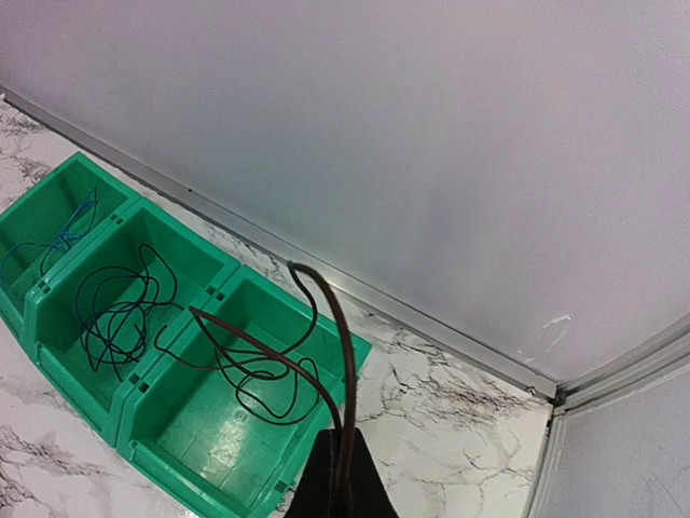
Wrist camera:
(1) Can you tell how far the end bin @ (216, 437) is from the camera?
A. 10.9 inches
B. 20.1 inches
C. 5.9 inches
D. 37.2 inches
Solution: A
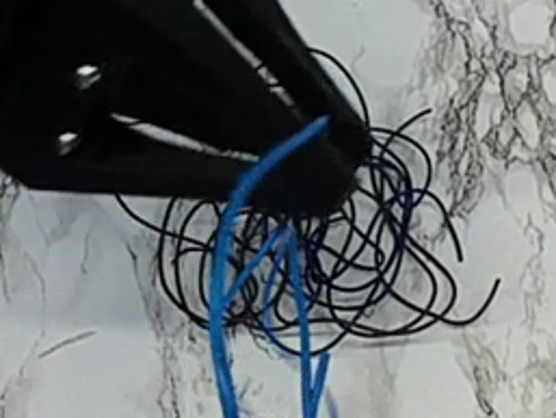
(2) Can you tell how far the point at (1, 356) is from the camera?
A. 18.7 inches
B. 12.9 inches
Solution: B
